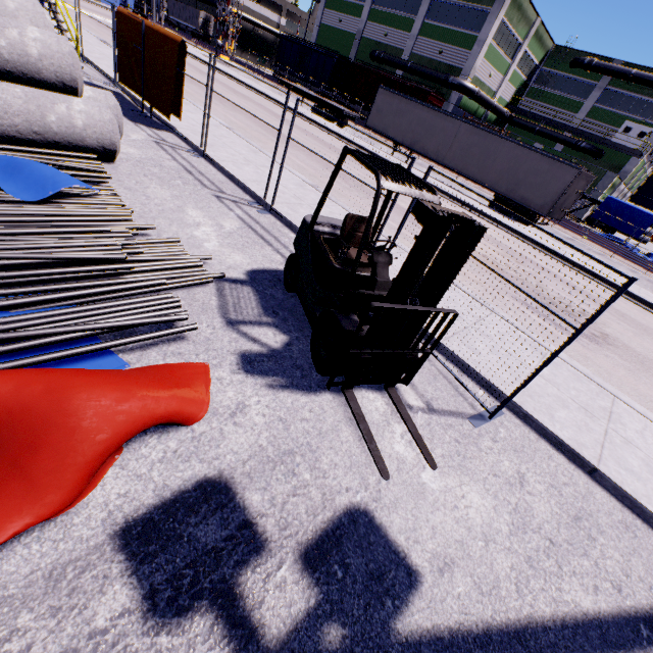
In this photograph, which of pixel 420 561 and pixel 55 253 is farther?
pixel 55 253

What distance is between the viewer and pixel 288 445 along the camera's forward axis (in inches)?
122

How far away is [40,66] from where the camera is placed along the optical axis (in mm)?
5504

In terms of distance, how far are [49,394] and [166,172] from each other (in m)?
6.56

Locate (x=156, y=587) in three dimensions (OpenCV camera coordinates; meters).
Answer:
(-1.06, 1.63, 2.04)

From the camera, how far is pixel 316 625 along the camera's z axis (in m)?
2.16

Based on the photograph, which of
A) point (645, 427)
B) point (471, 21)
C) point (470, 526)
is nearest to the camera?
point (470, 526)

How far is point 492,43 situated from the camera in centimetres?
3272

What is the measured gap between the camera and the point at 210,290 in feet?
14.9

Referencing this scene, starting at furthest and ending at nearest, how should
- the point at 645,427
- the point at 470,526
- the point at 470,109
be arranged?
the point at 470,109
the point at 645,427
the point at 470,526

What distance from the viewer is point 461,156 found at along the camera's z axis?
21.1 meters

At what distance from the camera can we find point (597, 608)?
2900 mm

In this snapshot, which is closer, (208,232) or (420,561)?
(420,561)

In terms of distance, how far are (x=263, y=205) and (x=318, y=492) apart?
258 inches

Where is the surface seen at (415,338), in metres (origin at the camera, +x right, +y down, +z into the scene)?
(1.11, 0.15, 4.05)

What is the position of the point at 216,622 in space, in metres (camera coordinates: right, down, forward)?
(-0.68, 1.83, 2.01)

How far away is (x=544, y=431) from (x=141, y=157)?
941 cm

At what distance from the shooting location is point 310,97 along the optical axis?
95.6ft

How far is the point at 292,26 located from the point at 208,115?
255 ft

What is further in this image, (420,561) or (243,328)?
(243,328)

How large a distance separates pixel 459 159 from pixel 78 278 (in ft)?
76.6

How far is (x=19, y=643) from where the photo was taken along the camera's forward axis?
171 cm

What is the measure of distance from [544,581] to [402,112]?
27.2 metres
